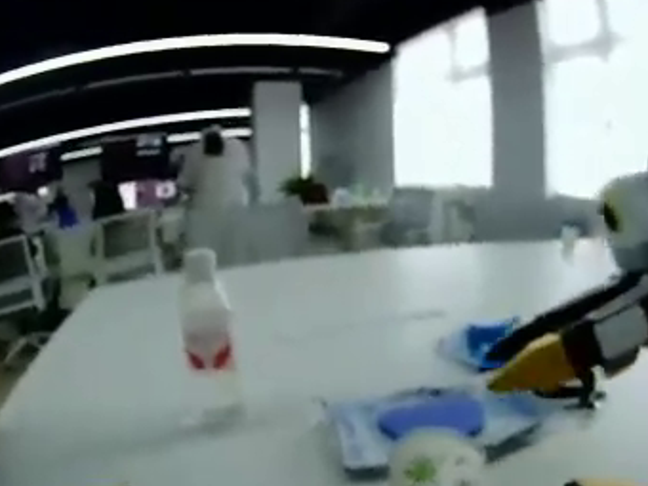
more remote of the spot at 414,361 and the bottle at 202,340 - the spot at 414,361
the spot at 542,355 z distance from camera - 0.190 metres
closer: the spot at 132,189 or the spot at 58,81 - the spot at 132,189
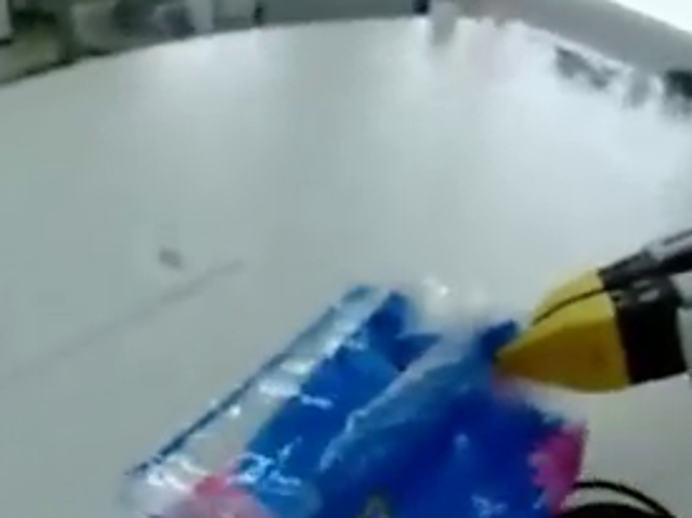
more remote of the spot at 6,355 and the spot at 54,125 - the spot at 54,125
the blue plastic packet at 375,453 z distance from camera - 0.144 metres
closer: the white table at 34,264 or the spot at 594,445 - the spot at 594,445
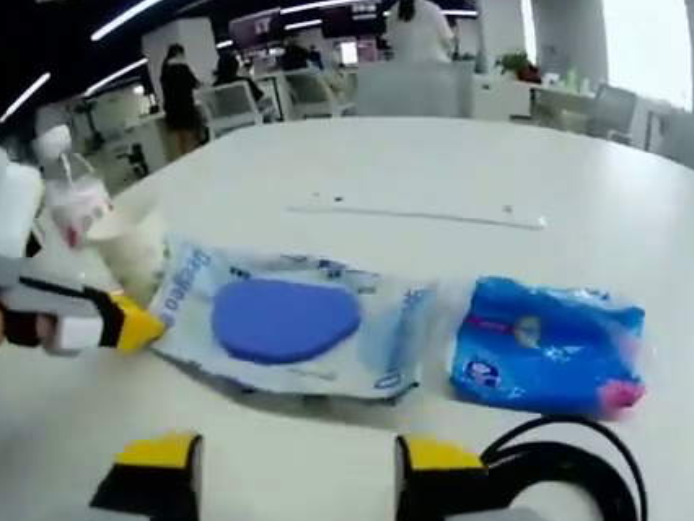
more remote of the blue packet at 548,350 and the large white table at 443,178 - the large white table
the spot at 373,201 z distance from camera - 0.388 metres
closer: the spot at 380,148 or the spot at 191,438 - the spot at 191,438
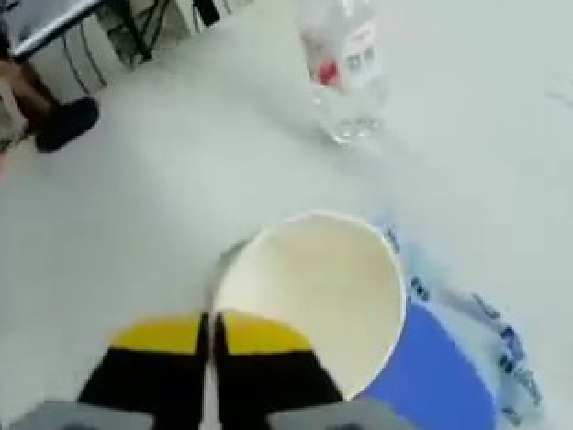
more remote of the spot at 399,401 and the spot at 202,125 - the spot at 202,125
the blue disc at 430,379 z distance from camera - 0.197 metres
closer: the spot at 157,74 or the spot at 250,135 - the spot at 250,135
